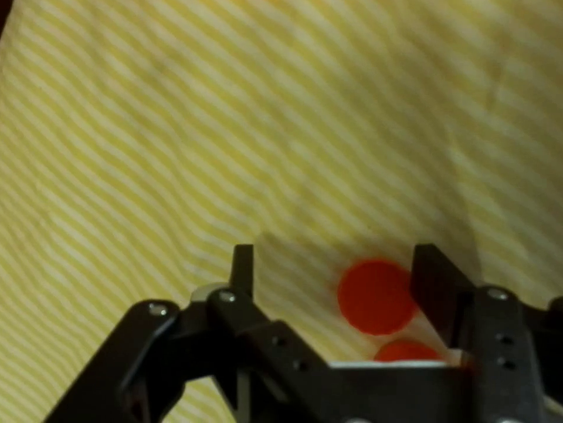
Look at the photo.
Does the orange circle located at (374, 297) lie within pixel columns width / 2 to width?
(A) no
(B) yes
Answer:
B
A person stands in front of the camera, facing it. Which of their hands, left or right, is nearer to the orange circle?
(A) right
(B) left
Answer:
B
